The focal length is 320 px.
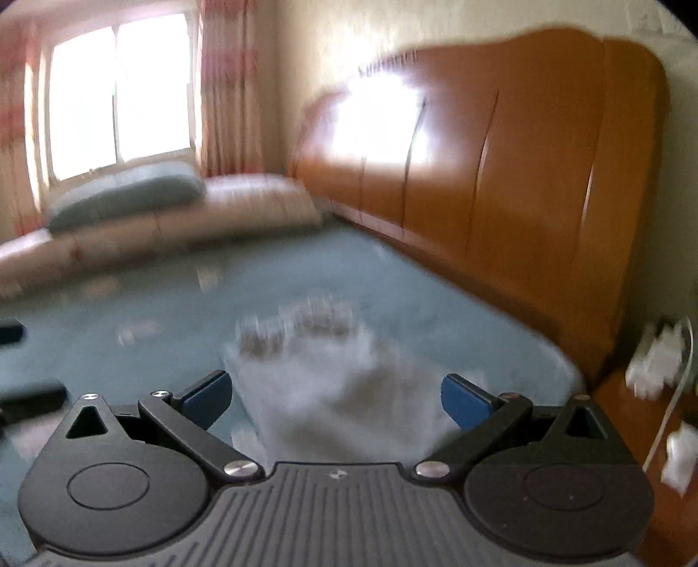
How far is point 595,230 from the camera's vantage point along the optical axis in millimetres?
340

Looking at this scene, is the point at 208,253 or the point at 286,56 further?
the point at 286,56

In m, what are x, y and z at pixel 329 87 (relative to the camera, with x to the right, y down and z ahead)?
(-0.043, -1.043, 1.362)

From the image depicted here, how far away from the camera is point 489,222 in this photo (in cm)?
54.1

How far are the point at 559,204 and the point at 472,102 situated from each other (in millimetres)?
307

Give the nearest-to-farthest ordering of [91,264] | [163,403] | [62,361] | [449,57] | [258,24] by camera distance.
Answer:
[163,403] → [62,361] → [449,57] → [91,264] → [258,24]

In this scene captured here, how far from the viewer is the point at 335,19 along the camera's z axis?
1.145 meters

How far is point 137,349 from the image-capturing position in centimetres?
51.2

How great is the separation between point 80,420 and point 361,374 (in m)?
0.325

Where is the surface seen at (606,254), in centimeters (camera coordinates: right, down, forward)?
(36.6, -6.0, 32.9)

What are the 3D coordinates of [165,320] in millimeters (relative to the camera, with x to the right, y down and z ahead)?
(-354, 44, 602)

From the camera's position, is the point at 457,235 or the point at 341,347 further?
the point at 457,235

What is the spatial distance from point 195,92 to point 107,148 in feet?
2.733

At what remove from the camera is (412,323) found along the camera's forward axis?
1.782 ft

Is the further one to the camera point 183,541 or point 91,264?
point 91,264

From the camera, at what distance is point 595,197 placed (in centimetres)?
33.1

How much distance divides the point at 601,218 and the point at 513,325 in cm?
24.4

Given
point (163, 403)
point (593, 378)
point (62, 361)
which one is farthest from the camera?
point (62, 361)

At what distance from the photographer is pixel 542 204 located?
422mm

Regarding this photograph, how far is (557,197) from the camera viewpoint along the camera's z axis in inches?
15.51

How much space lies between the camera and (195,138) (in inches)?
82.97

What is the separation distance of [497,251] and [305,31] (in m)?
1.861

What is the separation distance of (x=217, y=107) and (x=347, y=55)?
4.140 ft
